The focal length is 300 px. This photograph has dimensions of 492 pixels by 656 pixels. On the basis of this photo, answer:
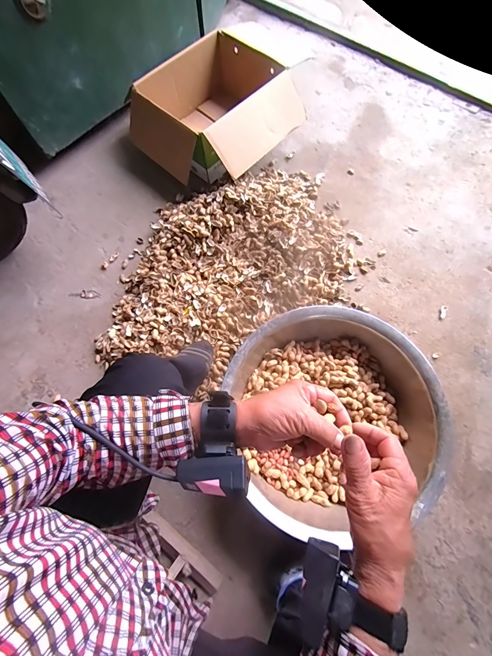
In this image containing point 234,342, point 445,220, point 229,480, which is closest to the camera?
point 229,480

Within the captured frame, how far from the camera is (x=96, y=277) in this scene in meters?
0.862

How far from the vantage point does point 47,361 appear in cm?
78.3

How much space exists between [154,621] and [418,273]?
915 millimetres

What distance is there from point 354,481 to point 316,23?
1582 mm

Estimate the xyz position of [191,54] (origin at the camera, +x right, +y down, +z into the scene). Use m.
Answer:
(-0.168, -0.840, 0.912)

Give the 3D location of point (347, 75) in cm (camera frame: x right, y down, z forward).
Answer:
(36.6, -91.0, 107.3)

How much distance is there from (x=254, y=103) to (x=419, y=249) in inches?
24.66

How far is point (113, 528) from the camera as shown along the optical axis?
370 mm

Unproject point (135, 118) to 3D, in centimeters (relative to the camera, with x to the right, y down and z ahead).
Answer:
(-32.5, -61.5, 87.4)

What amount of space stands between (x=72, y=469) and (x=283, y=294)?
621 mm

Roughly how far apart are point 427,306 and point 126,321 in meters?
0.810

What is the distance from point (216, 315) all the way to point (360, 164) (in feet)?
2.297

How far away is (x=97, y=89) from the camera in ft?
3.099

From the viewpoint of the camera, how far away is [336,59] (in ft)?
3.574

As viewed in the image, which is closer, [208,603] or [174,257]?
[208,603]

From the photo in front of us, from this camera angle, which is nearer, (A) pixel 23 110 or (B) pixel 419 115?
(A) pixel 23 110

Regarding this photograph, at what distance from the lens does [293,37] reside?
44.05 inches

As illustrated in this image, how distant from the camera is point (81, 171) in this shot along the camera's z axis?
1010mm

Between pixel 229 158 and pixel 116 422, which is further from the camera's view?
pixel 229 158

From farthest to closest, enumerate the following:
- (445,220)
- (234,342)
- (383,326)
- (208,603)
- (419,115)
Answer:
(419,115) → (445,220) → (234,342) → (383,326) → (208,603)

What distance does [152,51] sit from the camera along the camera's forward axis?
97.3cm

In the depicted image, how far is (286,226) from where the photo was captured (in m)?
0.816
